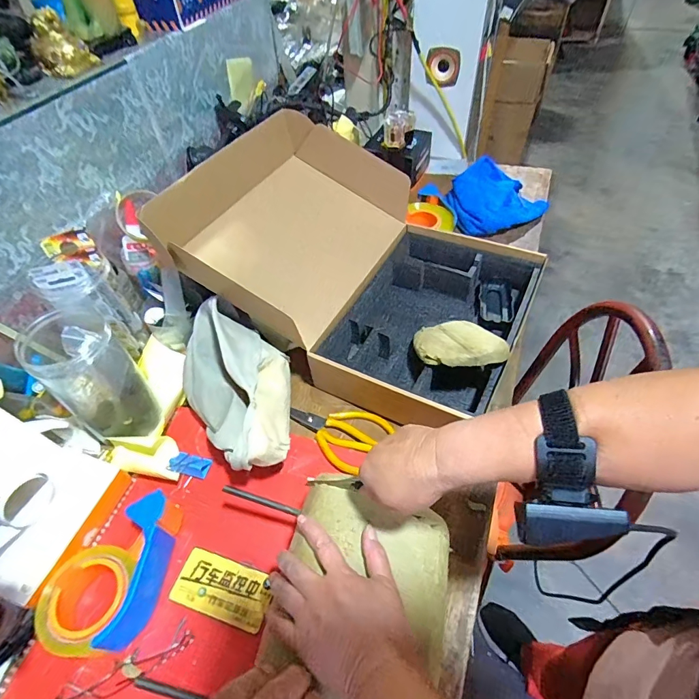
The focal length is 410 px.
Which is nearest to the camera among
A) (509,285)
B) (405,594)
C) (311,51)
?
(405,594)

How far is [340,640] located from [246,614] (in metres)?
0.184

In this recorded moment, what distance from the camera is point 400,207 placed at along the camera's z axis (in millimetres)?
764

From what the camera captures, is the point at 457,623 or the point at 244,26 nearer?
the point at 457,623

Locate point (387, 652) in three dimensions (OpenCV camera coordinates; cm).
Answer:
(2.9, 22.7, 31.0)

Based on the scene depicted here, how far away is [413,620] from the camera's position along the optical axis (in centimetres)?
36.7

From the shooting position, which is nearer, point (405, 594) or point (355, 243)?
point (405, 594)

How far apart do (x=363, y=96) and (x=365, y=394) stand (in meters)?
0.804

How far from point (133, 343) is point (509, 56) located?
2.215 metres

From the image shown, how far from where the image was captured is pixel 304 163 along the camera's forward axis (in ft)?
2.538

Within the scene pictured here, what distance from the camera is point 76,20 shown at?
640 millimetres

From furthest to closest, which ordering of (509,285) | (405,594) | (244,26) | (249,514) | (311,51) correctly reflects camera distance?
(311,51) → (244,26) → (509,285) → (249,514) → (405,594)

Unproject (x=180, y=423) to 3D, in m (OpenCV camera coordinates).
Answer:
(-0.249, 0.109, 0.610)

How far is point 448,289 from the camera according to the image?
2.345ft

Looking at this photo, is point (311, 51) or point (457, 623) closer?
point (457, 623)

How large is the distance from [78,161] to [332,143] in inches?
16.03

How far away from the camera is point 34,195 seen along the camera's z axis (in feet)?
1.904

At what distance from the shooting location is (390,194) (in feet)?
2.478

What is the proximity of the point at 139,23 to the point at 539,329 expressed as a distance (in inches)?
58.64

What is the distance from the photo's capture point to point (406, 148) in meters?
0.935

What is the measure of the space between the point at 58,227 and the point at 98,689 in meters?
0.592

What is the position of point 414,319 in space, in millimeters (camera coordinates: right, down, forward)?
(110, -50, 701)

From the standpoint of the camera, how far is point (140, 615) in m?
0.442
